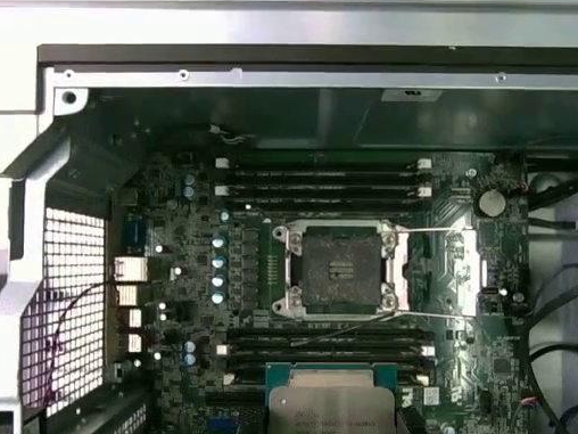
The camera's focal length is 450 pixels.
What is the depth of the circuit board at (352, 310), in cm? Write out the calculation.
Physical size ≈ 27.0 cm
Edge pixels: (151, 308), (508, 312)
Size in the image = √((508 - 151)² + (312 - 308)²) = 357 px
Distance = focal length · physical size / size in the image = 450 · 27.0 / 357 = 34.0 cm
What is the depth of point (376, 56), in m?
0.192
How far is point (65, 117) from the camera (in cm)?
19.9
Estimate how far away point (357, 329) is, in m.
0.338
